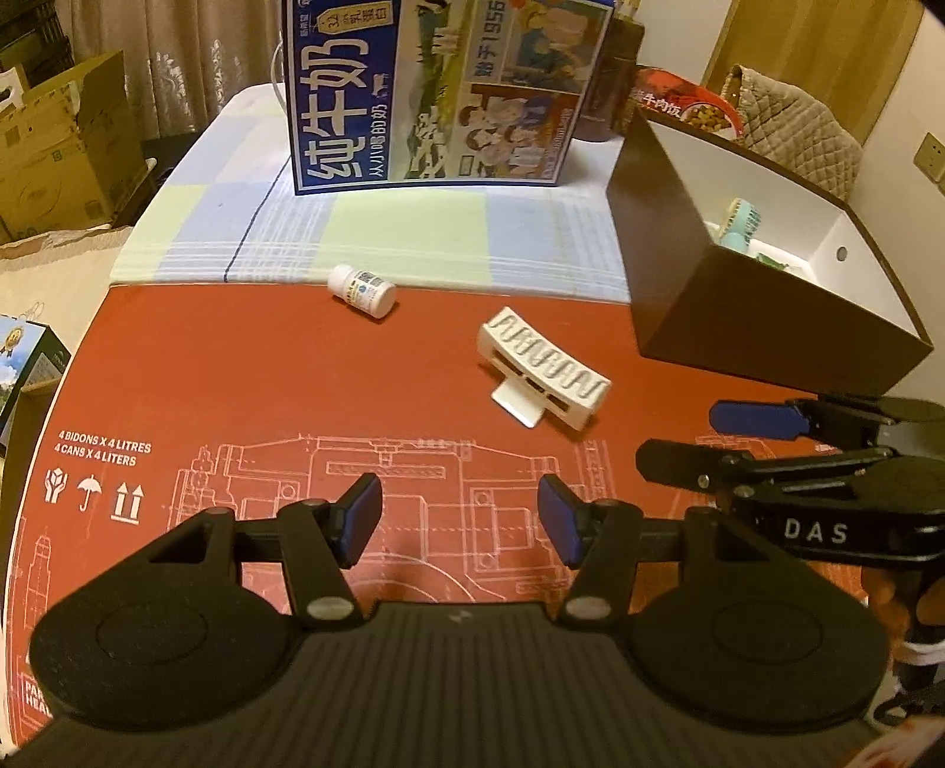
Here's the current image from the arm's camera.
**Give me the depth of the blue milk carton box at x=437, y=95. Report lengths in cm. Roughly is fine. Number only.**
33

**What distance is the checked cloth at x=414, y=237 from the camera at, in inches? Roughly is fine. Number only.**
15

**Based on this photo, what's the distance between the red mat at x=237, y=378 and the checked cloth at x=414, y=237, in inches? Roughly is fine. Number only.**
8

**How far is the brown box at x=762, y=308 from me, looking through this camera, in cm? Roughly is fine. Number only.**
26

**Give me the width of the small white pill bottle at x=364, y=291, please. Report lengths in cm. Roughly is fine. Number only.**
3

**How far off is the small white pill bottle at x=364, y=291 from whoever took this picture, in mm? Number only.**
301

